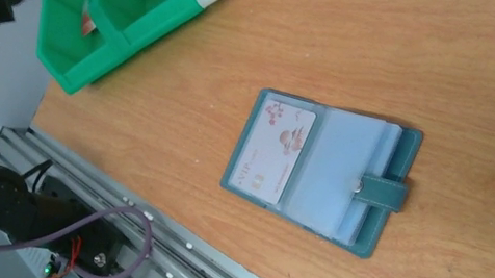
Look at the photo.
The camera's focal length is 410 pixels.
> Is the tab clasp wider than a width of 8 mm?
Yes.
> Relative to the tab clasp at x=381, y=192, where is the card holder at x=339, y=182 along the camera's left/right, up/down and forward/back axes?
Left 25 mm, then up 6 mm, then forward 18 mm.
